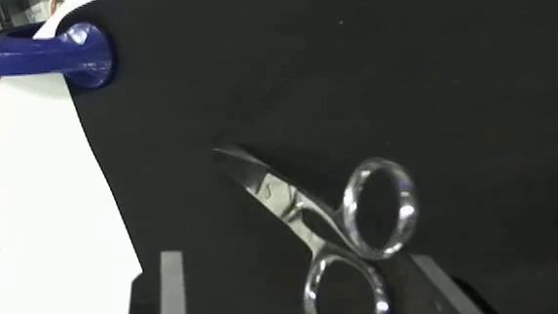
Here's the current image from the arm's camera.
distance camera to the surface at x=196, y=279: 0.33 metres.
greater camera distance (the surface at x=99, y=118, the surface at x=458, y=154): The surface at x=99, y=118.
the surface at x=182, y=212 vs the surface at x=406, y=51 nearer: The surface at x=406, y=51.
